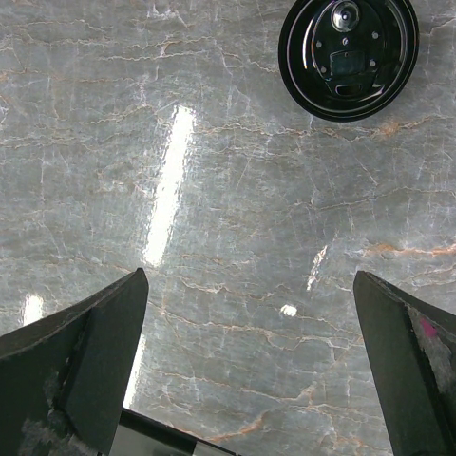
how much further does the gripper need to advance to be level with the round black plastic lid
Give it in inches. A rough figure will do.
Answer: 7 inches
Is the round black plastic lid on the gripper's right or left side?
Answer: right
